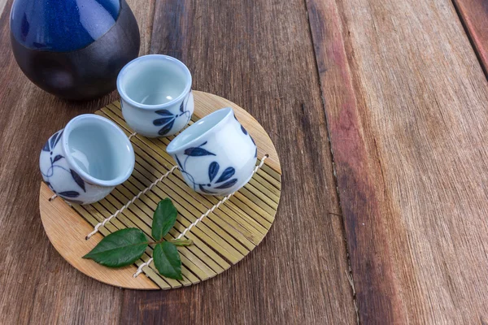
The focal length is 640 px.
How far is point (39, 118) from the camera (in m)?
0.450
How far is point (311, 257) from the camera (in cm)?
39.2
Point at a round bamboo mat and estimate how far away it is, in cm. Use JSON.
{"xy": [190, 205], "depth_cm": 40.4}
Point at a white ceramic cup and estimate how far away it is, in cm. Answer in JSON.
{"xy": [86, 159], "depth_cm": 41.1}
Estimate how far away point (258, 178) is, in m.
0.415
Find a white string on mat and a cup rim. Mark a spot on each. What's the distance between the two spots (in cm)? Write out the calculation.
White string on mat: at (201, 217), depth ≈ 39.8 cm
Cup rim: at (156, 106), depth ≈ 39.3 cm
Offset in the image plane ≈ 7.4 cm
Depth offset = 39.8 − 39.3 = 0.5 cm
Total distance = √(offset in the image plane² + depth offset²) = √(7.4² + 0.5²) = 7.4 cm
